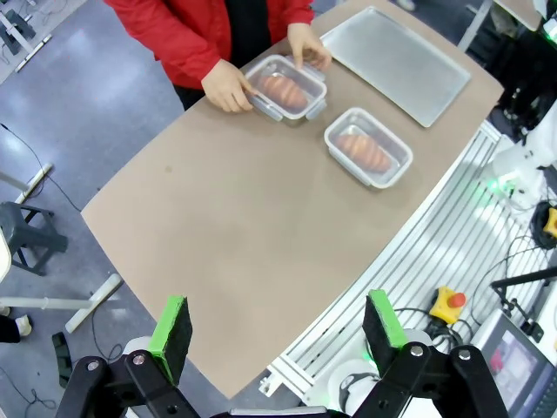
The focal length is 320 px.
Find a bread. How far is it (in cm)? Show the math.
Pixel: (360, 148)
Opposite edges: (345, 135), (386, 170)
Span in pixels = √((386 - 345)² + (170 - 135)²) = 54 px
Real span ≈ 13.0 cm
Distance = focal length × real span / span in pixels = 320 × 13.0 / 54 = 77.0 cm
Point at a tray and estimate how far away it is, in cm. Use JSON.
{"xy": [387, 54], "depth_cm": 82.3}
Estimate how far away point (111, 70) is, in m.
1.95
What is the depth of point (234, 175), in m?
0.73
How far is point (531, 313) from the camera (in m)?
0.72
